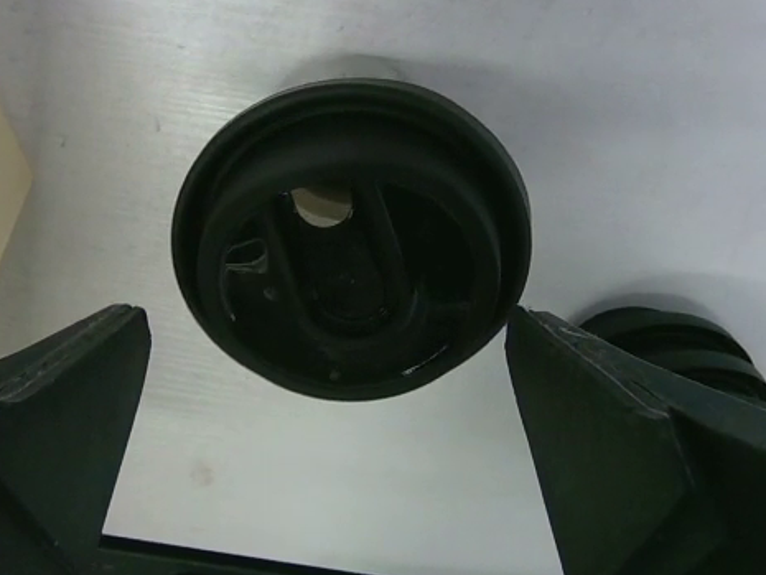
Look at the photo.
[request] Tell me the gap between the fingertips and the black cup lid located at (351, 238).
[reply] 14mm in a straight line.
